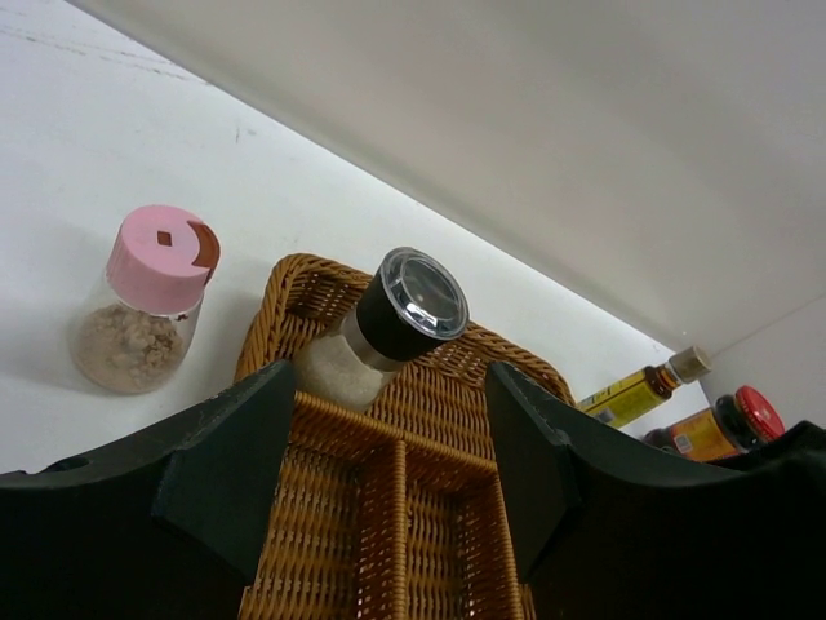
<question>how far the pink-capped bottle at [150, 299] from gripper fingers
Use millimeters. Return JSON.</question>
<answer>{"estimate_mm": 156}</answer>
